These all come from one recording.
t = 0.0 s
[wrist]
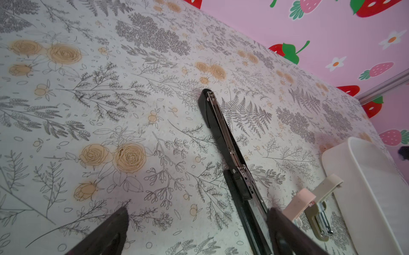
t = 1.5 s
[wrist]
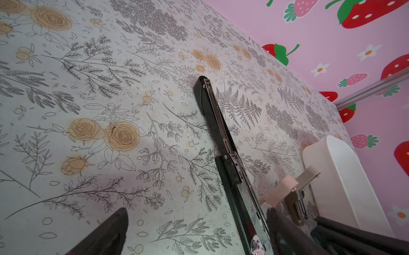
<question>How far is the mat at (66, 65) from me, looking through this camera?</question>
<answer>about 18.3 cm</answer>
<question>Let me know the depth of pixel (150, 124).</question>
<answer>about 20.8 cm</answer>
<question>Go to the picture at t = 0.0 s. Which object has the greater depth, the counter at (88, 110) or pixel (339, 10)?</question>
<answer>pixel (339, 10)</answer>
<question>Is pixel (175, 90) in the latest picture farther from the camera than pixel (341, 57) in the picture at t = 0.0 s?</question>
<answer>no</answer>
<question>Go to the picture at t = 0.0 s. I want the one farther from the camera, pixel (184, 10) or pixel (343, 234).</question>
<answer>pixel (184, 10)</answer>
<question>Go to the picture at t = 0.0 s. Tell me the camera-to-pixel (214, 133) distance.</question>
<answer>about 25.0 cm</answer>
